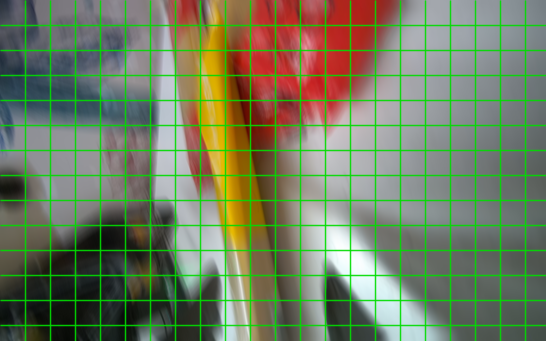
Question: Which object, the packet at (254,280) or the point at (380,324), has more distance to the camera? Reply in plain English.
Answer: Of the pair the packet at (254,280) and the point at (380,324), the one farther out is the packet at (254,280).

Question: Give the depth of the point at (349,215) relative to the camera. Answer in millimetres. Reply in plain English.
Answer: In this image, the depth of the point at (349,215) is roughly 115 millimeters.

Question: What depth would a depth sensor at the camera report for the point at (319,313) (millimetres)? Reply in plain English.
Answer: Along the camera's viewing axis, the point at (319,313) is 133 millimeters out.

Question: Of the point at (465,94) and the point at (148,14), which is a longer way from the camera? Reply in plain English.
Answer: Of the point at (465,94) and the point at (148,14), the one with the larger depth is the point at (148,14).

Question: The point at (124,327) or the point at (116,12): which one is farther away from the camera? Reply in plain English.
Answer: Of the point at (124,327) and the point at (116,12), the more remote from the camera is the point at (116,12).

